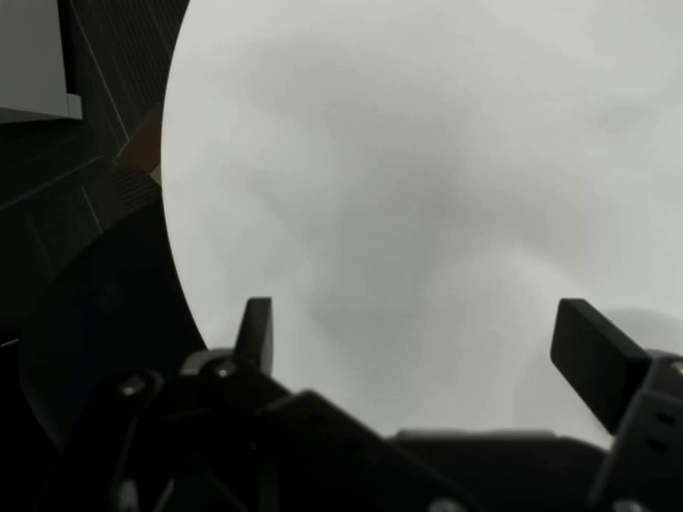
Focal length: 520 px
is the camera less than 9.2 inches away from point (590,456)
yep

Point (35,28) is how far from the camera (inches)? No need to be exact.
41 inches

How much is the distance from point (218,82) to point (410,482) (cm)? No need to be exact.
38 centimeters

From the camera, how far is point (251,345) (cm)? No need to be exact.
13 centimeters

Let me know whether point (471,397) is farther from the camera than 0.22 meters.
yep

